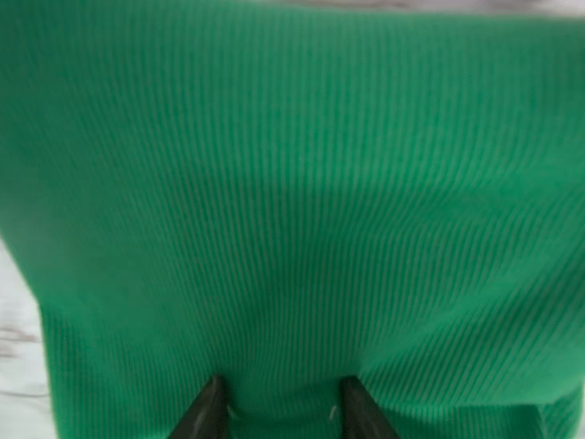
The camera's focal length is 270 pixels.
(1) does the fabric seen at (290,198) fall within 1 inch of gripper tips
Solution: No.
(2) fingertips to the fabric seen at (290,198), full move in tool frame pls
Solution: Right 0.002 m, then up 0.064 m, then forward 0.008 m.
